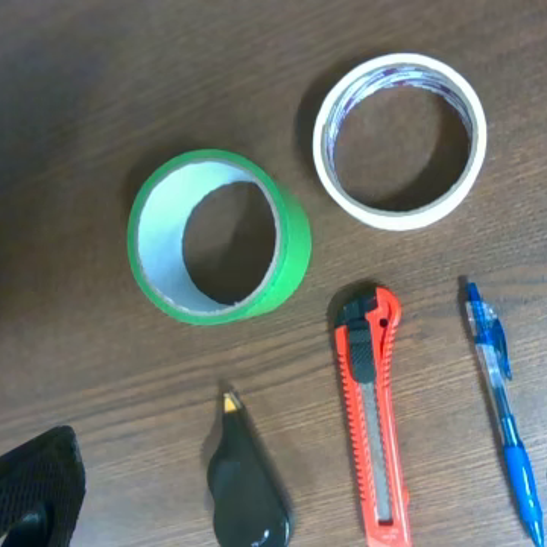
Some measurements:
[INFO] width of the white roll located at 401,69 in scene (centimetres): 9.0
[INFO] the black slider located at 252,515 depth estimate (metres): 0.278
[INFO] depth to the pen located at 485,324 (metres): 0.265
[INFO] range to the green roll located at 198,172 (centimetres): 26.8
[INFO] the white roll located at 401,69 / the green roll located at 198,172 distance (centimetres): 12.3
